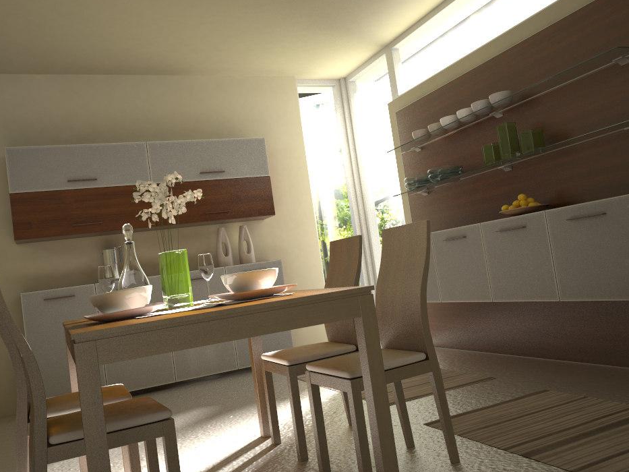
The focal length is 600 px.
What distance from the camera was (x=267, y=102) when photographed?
20.9 ft

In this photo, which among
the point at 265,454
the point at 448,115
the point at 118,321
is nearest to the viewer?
the point at 118,321

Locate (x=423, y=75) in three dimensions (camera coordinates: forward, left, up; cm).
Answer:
(552, -101, 148)

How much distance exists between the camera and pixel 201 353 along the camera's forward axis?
5.48 metres

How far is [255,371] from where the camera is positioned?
3300 millimetres

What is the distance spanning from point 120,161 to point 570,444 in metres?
4.31

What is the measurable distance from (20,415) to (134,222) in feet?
10.4

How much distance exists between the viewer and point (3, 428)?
182 inches

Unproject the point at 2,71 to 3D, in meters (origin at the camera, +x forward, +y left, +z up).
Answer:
(5.32, 2.77, 1.46)

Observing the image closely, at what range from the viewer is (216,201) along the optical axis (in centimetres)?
569

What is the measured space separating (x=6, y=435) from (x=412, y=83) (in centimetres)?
449

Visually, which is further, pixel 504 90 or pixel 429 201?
pixel 429 201

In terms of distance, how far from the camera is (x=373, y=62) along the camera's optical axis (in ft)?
20.6

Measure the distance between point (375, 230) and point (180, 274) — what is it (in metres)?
4.23

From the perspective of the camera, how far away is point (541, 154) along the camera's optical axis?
4.00 m

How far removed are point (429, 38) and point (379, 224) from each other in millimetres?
2036

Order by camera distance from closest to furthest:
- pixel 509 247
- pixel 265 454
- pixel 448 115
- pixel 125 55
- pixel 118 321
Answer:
pixel 118 321
pixel 265 454
pixel 509 247
pixel 448 115
pixel 125 55

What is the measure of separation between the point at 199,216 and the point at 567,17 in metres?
3.46

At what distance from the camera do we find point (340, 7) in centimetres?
495

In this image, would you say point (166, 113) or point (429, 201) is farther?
point (166, 113)

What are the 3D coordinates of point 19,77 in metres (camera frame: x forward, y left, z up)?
(5.43, 2.68, 1.43)

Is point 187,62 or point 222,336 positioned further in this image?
point 187,62

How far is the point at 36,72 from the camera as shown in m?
5.44
